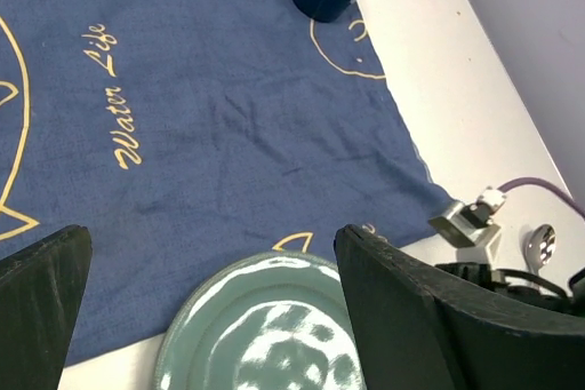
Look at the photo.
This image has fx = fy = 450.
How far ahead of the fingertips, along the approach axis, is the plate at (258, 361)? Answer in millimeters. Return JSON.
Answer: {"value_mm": 35}
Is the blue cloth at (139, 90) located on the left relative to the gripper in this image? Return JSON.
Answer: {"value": true}
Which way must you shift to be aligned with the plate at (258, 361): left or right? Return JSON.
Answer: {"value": "right"}
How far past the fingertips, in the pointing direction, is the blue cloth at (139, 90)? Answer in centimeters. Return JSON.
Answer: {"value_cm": 24.2}
